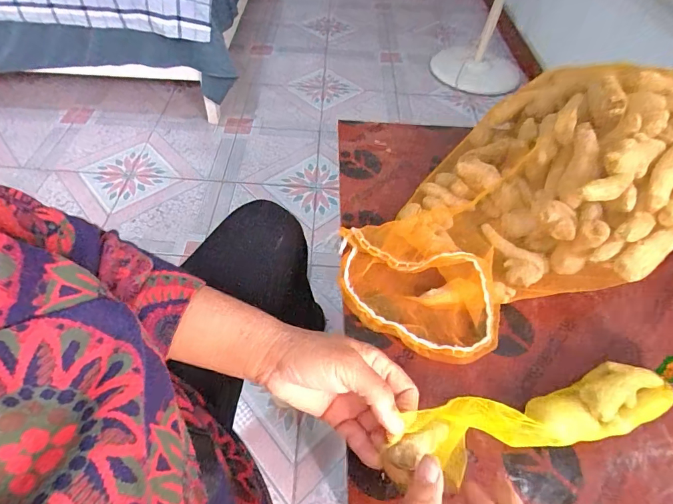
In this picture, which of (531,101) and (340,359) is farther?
(531,101)

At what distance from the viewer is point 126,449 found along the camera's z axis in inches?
6.53

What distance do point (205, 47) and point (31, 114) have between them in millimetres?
760

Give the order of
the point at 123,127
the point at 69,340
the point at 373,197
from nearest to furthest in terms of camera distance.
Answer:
the point at 69,340
the point at 373,197
the point at 123,127

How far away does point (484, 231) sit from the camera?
55.0 cm

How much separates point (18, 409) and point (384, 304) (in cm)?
35.6

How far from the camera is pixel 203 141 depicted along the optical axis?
137.1cm

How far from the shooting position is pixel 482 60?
1.798 metres

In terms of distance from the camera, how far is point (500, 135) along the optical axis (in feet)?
1.868

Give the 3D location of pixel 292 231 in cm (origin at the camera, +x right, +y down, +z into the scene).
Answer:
(-6.2, -2.9, 53.1)

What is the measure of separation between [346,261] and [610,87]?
0.360 m

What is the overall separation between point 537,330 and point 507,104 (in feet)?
1.027

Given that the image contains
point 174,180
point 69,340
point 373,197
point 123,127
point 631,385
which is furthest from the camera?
point 123,127

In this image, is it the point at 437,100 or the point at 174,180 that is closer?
the point at 174,180

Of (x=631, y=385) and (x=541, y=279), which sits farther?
(x=541, y=279)

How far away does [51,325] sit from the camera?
0.605 ft

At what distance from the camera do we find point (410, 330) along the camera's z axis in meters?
0.443

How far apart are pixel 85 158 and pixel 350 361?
1348 mm

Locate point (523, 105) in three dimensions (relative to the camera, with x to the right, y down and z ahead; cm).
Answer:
(25.0, -20.0, 53.9)

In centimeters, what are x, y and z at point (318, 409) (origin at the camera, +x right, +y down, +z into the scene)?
(-1.6, 12.9, 32.2)

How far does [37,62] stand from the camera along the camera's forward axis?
1263mm

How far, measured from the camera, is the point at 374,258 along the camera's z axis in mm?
481

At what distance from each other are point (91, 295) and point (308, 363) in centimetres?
15.3
